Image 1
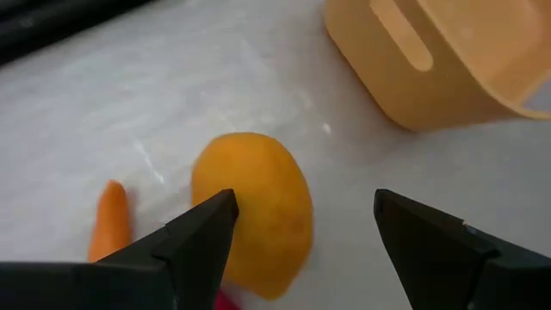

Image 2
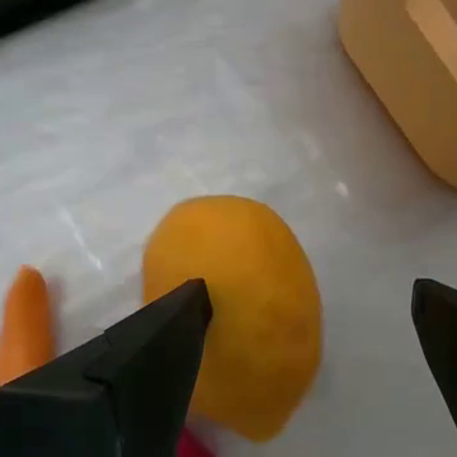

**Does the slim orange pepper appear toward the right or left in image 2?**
Left.

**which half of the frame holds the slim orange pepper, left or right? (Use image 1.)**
Left.

